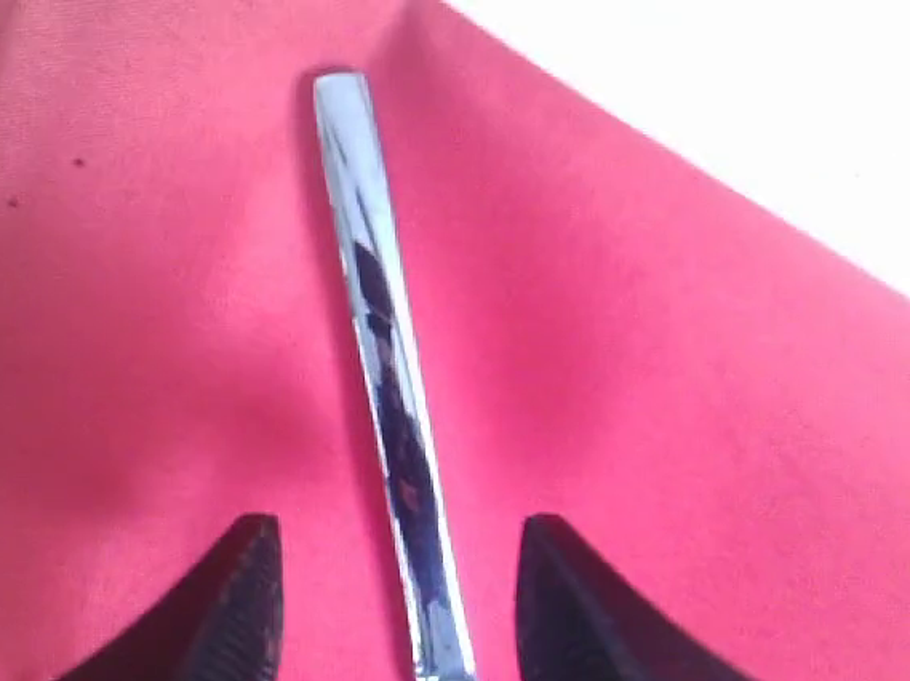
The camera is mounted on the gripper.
To bring the fingertips to the red cloth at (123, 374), the gripper must move 0.048 m left, 0.022 m up and 0.027 m forward.
